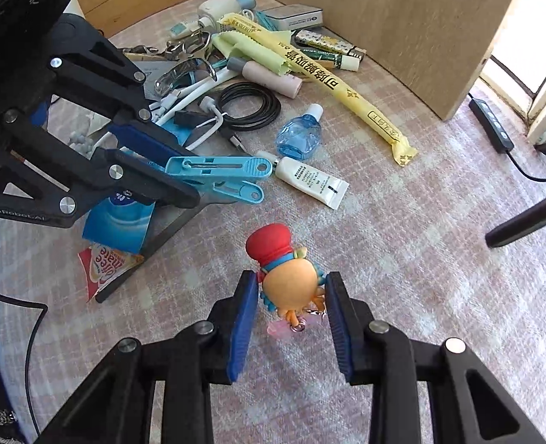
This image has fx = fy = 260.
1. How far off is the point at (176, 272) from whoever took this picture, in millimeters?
169
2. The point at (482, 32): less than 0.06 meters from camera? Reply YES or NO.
NO
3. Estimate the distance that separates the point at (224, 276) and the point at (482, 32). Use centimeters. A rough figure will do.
27
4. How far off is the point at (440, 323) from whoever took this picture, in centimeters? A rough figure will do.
13
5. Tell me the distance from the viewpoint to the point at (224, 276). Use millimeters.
164
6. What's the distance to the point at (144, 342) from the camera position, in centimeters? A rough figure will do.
15
